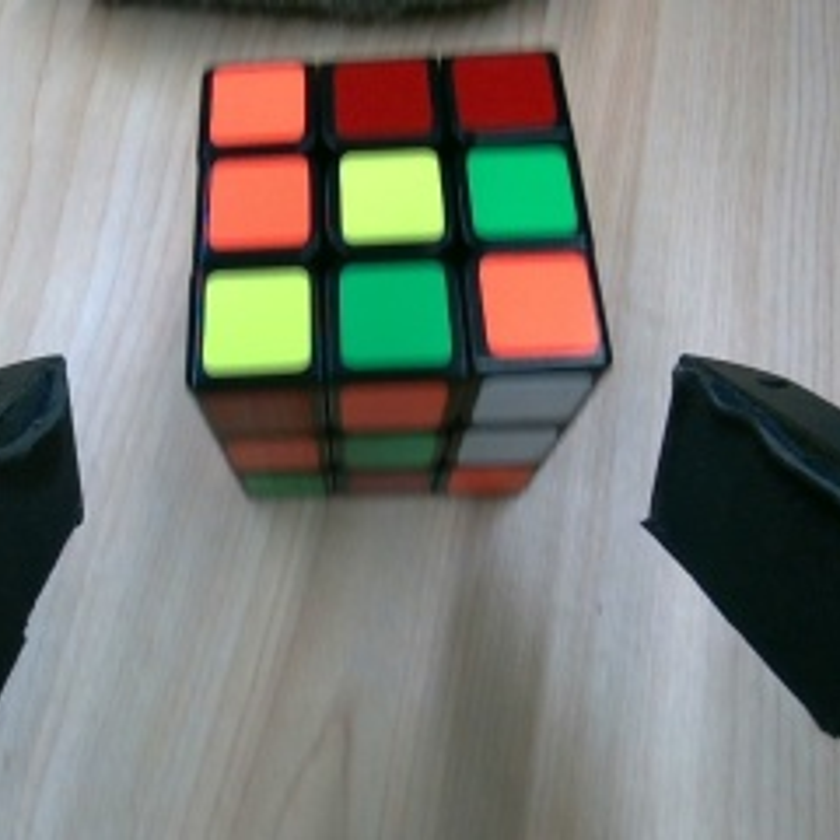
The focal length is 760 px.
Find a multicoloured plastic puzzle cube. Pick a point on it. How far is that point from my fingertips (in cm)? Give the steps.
Where the fingertips would meet: at (383, 433), depth ≈ 11.2 cm
Multicoloured plastic puzzle cube: at (400, 334), depth ≈ 10.0 cm
Ahead = object depth - fingertip depth = 10.0 - 11.2 = -1.2 cm
Right of the fingertips ≈ 0.1 cm
Down from the fingertips ≈ -1.3 cm
Distance = √(ahead² + right² + down²) = √((-1.2)² + 0.1² + (-1.3)²) = 1.8 cm
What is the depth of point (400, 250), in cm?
10.5
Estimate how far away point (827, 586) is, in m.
0.064
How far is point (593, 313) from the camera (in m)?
0.099
